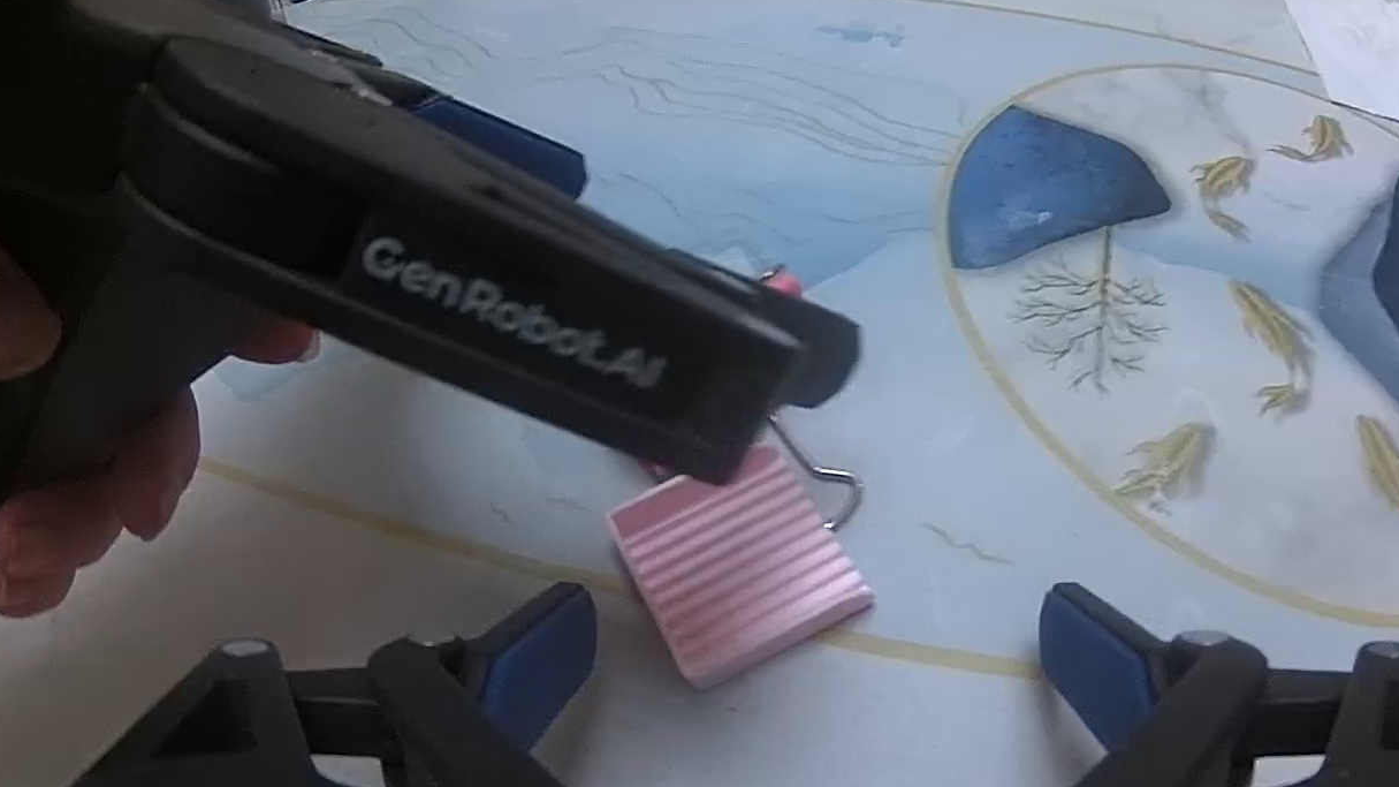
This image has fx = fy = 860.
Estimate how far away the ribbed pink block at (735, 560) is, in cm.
18.3
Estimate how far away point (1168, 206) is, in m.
0.259
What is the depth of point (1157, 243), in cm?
24.8
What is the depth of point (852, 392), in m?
0.212
